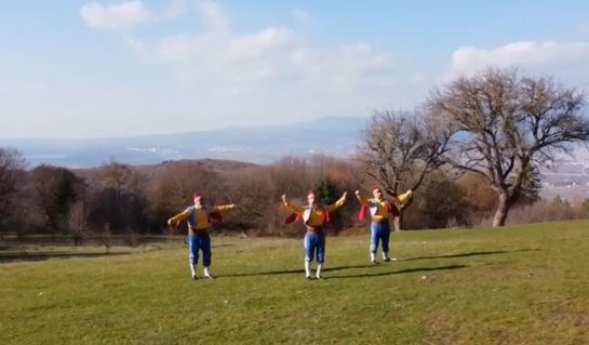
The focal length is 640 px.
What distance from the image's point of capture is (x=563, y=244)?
22858 mm

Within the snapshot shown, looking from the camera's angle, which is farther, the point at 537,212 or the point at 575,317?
the point at 537,212

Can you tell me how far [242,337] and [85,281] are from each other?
10.4 metres

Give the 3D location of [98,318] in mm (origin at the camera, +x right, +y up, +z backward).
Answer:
(-4504, -3360, -14774)

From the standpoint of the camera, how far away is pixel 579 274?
1617cm

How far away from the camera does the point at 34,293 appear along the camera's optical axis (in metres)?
18.9

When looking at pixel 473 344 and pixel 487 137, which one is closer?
pixel 473 344

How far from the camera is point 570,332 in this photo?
1110 cm

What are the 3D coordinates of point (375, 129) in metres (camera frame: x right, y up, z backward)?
(6.81, 3.63, -53.94)

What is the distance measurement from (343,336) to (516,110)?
37.7 metres

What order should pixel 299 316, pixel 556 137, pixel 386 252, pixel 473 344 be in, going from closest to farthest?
pixel 473 344 < pixel 299 316 < pixel 386 252 < pixel 556 137

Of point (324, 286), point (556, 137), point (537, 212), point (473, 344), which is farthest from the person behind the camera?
point (537, 212)

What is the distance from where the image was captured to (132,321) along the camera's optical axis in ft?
46.6

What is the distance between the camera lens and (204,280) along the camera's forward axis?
19.1 m

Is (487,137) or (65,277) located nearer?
(65,277)

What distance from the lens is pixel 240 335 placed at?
12381 mm

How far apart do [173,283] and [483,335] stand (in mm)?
10248

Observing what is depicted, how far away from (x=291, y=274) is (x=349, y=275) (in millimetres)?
1927

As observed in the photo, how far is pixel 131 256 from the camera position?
3143 cm

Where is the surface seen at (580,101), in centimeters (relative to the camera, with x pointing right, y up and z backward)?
(2030, 505, -4550)

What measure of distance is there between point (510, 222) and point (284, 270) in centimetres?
5119

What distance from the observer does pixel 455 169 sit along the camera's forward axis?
1941 inches

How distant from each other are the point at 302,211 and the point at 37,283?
942cm
